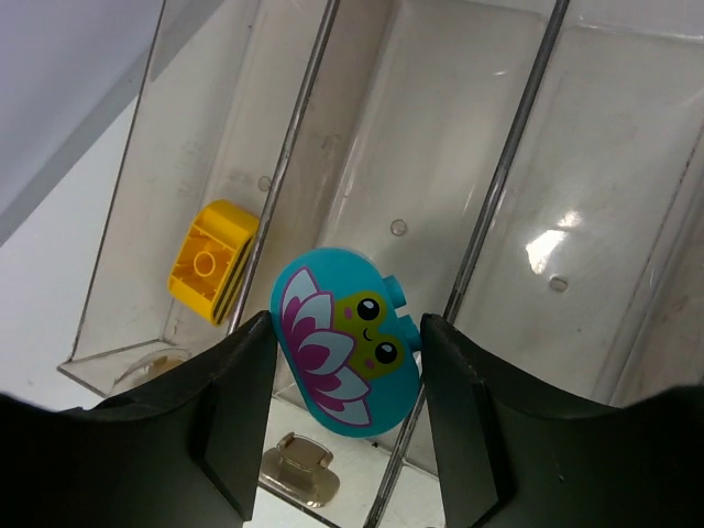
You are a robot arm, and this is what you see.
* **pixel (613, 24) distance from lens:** 184 mm
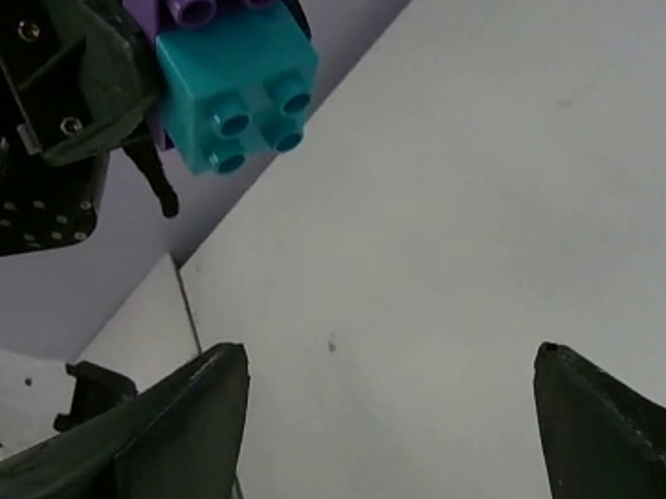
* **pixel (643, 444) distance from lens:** 86 mm
